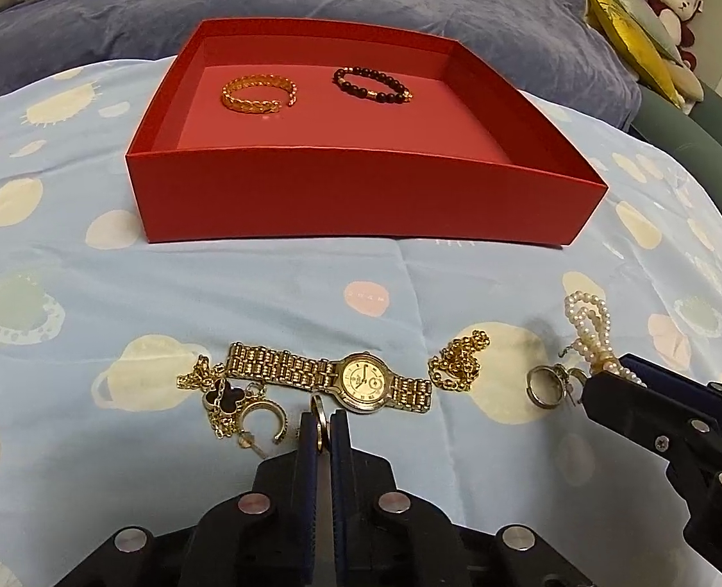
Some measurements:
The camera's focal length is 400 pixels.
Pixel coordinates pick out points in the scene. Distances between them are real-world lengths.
- pixel column 340, row 154 to pixel column 446, row 317 dist: 0.082 m
- pixel column 89, row 253 depth value: 0.153 m
- pixel column 154, row 166 depth from viewpoint: 0.134 m
